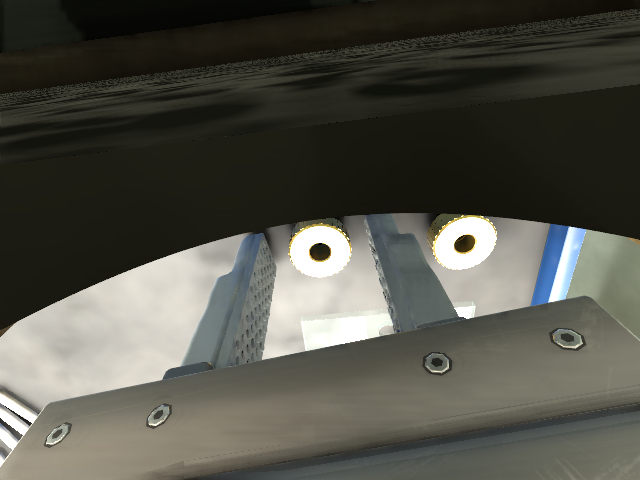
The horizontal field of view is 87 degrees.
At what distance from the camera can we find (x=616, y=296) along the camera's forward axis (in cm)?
106.8

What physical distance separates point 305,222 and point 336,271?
0.083 feet

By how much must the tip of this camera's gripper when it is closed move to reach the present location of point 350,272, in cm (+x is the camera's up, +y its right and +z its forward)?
(-1.6, 1.6, 1.3)

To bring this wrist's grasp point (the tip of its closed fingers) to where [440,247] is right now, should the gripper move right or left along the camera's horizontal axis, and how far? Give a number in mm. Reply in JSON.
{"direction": "right", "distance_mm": 51}

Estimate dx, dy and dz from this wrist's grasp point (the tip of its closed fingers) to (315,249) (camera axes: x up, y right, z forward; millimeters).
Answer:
(-5, -1, -1)

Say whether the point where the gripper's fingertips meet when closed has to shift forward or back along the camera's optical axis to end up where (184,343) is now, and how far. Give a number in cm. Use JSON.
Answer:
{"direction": "forward", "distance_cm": 3.4}

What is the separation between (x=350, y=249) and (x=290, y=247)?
25 millimetres

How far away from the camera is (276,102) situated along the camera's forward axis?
0.229ft

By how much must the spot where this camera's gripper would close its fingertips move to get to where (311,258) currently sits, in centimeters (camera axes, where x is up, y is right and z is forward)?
(-0.8, -0.3, -0.9)

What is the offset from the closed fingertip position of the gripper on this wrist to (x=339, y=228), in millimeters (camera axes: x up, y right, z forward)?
(4, 9, -15)

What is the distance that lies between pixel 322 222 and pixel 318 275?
2.5 cm

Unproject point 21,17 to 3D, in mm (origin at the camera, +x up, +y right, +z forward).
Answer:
(334, -448, 510)

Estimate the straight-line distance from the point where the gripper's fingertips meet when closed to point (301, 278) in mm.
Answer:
25

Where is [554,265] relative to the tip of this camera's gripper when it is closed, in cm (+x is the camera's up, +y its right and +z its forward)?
(-1.2, 11.0, 0.5)

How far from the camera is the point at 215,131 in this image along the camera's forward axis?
1.93 inches

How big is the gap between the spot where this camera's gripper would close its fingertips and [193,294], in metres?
0.070

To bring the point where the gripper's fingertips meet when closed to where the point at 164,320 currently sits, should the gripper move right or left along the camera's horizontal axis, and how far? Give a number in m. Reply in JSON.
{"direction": "left", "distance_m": 0.081}

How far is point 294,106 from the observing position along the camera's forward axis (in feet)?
0.203

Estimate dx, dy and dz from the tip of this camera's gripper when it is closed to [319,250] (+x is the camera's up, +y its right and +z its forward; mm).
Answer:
(-5, 1, -1)

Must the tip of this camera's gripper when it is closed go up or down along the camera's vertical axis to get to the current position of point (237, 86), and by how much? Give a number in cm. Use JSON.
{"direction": "up", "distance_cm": 5.5}
